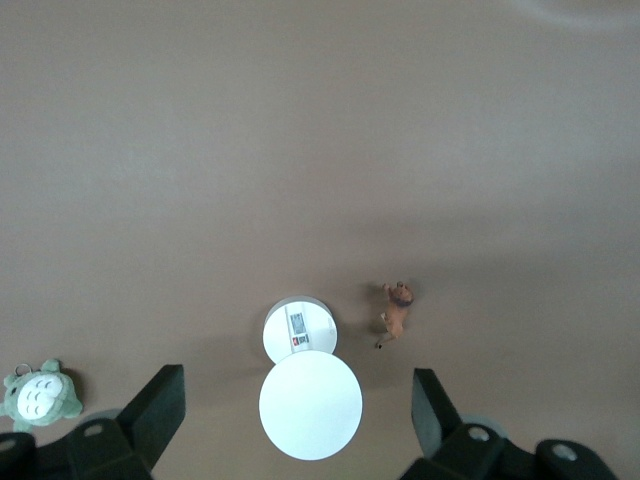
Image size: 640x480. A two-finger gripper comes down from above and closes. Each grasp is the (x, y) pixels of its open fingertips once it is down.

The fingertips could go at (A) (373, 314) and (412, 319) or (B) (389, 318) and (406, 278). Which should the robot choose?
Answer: A

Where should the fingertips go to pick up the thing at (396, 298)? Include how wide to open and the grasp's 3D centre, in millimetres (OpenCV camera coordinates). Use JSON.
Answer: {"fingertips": [[381, 308], [411, 311]], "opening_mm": 49, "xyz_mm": [116, 104, 613]}

